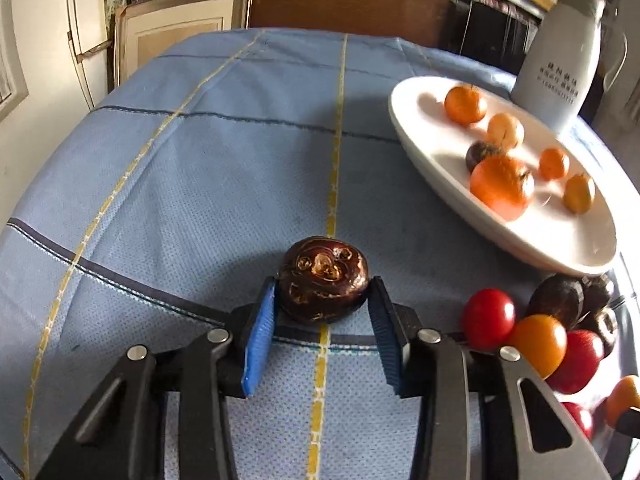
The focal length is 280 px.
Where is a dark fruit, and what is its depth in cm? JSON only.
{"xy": [322, 278], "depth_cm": 11.0}
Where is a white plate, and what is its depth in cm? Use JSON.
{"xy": [555, 240], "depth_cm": 16.1}
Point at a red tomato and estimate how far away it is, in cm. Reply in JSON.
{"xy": [488, 314], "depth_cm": 10.8}
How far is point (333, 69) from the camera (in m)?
0.32
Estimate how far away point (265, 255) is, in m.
0.14
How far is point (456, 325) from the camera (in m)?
0.13
